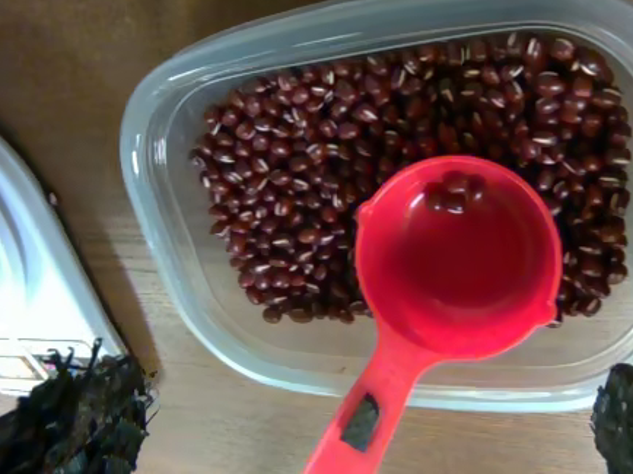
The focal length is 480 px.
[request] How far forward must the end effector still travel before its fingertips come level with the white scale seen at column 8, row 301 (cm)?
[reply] Roughly 15.4 centimetres.
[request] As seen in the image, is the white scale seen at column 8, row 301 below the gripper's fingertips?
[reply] No.
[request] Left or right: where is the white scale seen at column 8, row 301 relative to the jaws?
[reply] Easy: left.
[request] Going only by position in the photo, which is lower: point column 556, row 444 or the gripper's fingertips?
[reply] Point column 556, row 444 is lower in the photo.
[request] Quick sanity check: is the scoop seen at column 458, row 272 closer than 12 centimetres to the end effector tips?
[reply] yes
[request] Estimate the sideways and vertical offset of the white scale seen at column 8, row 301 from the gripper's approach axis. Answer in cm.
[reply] The gripper should go 21.8 centimetres left and 9.1 centimetres down.
